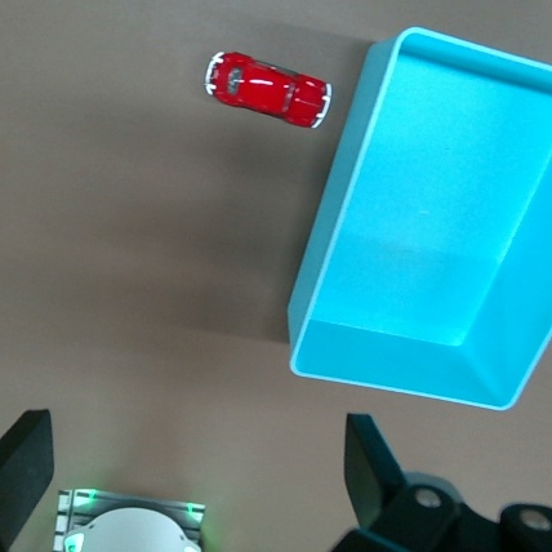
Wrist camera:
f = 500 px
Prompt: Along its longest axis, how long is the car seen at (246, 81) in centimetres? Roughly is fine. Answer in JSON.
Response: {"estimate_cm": 12}

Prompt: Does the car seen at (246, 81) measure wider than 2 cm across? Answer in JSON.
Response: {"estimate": true}

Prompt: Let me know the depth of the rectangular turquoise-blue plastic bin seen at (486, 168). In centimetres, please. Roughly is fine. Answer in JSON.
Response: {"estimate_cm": 51}

